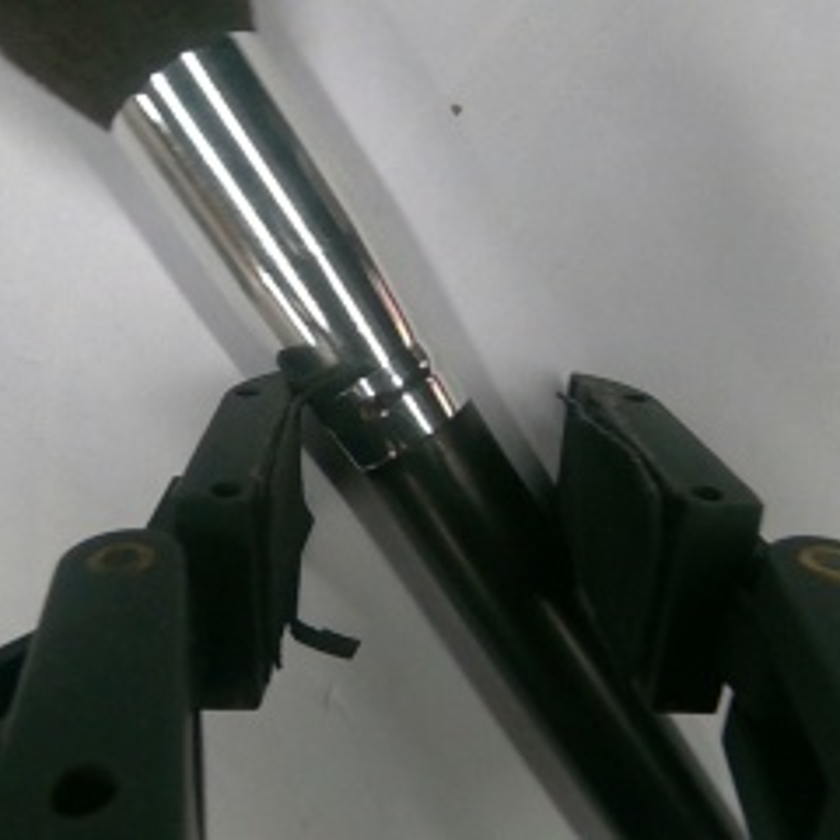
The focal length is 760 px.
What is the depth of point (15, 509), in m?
0.108
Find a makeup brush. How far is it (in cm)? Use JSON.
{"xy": [141, 61], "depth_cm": 8.4}
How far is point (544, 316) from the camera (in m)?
0.105
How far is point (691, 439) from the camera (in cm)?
7.8
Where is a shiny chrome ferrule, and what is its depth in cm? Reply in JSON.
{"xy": [201, 117], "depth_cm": 8.3}
